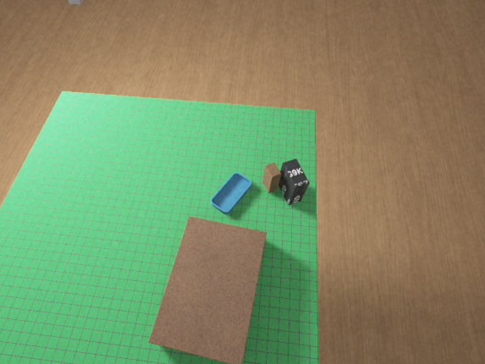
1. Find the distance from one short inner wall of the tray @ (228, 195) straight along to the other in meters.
0.071 m
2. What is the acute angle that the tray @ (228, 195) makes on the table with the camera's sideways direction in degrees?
54 degrees
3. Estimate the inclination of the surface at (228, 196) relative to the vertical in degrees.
90 degrees
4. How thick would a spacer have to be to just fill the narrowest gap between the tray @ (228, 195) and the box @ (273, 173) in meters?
0.021 m
